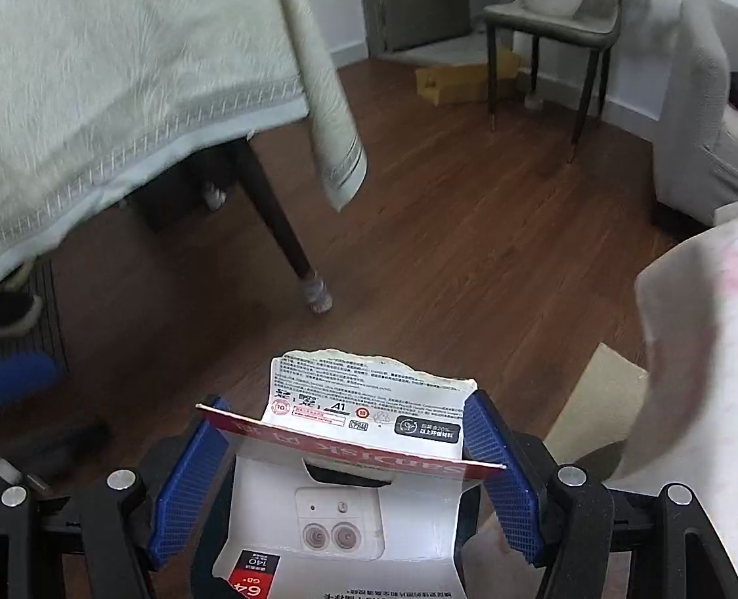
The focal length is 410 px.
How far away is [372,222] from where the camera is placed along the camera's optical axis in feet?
3.218

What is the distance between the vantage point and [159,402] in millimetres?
694

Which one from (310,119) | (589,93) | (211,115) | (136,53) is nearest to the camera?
(136,53)

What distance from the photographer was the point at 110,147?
1.055 ft

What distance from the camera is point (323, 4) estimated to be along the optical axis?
5.293 feet

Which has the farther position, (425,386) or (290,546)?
(425,386)

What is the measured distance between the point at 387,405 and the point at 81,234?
4.635 feet

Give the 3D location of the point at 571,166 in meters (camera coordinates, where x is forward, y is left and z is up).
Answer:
(1.096, -0.637, 0.406)

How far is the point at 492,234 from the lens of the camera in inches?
36.27

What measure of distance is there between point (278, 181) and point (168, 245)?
1.242ft

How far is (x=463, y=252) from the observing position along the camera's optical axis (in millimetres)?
888

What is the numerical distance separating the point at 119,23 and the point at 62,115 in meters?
0.103

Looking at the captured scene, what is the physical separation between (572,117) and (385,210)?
0.968 meters

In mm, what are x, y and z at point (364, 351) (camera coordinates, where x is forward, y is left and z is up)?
(741, 9, -97)

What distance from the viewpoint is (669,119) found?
2.510 ft

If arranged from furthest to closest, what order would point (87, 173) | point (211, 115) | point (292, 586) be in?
point (211, 115) → point (87, 173) → point (292, 586)

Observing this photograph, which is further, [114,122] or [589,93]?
[589,93]

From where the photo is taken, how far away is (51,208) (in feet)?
0.970

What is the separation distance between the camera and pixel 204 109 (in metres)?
0.374

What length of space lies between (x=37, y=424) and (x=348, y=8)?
221.1 cm

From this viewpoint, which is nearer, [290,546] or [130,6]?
[290,546]

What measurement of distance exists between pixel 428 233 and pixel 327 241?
24.0 cm

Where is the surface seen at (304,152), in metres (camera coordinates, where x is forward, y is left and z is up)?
(1.253, 0.209, 0.483)
